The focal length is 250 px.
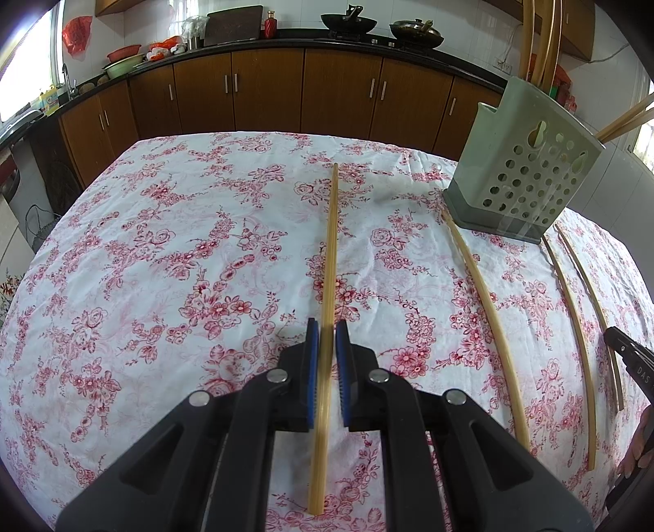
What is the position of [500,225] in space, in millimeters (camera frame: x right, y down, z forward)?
(162, -39, 189)

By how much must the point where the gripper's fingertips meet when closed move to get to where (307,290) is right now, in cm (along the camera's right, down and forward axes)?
(-1.0, -2.2, 1.0)

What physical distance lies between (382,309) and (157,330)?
128mm

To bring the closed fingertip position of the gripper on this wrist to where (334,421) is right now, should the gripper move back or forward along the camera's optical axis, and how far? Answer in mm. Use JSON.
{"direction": "back", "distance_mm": 33}

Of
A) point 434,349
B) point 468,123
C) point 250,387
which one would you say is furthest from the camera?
point 468,123

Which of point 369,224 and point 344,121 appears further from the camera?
point 344,121

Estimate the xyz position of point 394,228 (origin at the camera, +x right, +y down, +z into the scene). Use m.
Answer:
(0.051, -0.028, 0.181)

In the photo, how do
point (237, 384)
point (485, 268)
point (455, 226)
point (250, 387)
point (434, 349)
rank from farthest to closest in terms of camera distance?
point (455, 226)
point (485, 268)
point (434, 349)
point (237, 384)
point (250, 387)

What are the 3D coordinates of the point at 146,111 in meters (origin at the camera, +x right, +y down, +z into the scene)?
(-1.092, -0.946, 1.012)

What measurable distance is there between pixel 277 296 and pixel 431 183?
0.196 metres

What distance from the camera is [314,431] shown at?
0.093 m

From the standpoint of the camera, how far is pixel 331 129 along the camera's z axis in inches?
45.94

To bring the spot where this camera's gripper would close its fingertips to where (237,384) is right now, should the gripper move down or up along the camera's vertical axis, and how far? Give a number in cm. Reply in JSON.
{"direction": "down", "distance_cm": 2.0}

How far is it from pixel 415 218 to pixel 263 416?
180mm

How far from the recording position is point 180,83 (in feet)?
2.999

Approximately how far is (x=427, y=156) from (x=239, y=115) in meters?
1.214

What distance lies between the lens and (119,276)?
0.424 feet

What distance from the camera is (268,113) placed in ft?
3.601

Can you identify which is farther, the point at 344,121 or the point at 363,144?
the point at 344,121

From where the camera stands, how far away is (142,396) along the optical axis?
0.089 m

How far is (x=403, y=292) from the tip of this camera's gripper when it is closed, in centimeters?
5.3

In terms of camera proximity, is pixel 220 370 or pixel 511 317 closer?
pixel 220 370

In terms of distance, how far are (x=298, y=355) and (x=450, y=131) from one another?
4.645 ft

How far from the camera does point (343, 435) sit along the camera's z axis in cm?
9.4

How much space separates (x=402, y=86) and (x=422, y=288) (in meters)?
1.221

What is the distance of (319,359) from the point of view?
0.372 ft

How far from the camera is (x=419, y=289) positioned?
0.148 metres
